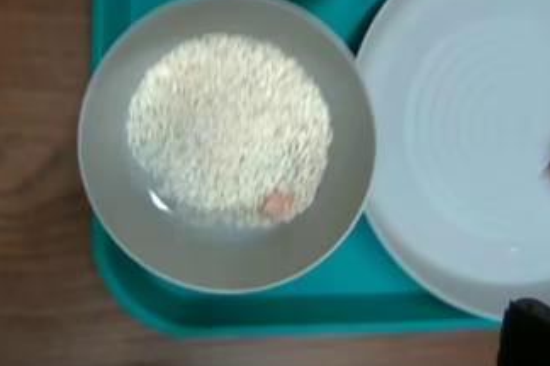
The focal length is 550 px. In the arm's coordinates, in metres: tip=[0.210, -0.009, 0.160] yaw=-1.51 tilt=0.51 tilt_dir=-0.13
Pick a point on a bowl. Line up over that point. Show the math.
Bowl: at (214, 258)
Going straight down, the gripper lands at: (201, 210)
Offset right in the picture ≈ 0.005 m
Offset up in the picture ≈ -0.018 m
Picture right, in the arm's axes = (cos(yaw), sin(yaw)) = (cos(-1.51), sin(-1.51)) = (0.061, -0.998)
Picture up, in the arm's axes = (-sin(yaw), cos(yaw)) = (0.998, 0.061)
Move = offset right * picture right + offset up * picture up = 0.005 * (0.061, -0.998) + (-0.018) * (0.998, 0.061) = (-0.018, -0.006) m
Target = tip + move = (0.210, -0.009) + (-0.018, -0.006) = (0.192, -0.015) m
Length of the move = sqrt((-0.018)^2 + (-0.006)^2) = 0.019 m
Lined up to begin with (within 0.02 m)? 0.019 < 0.02, so yes
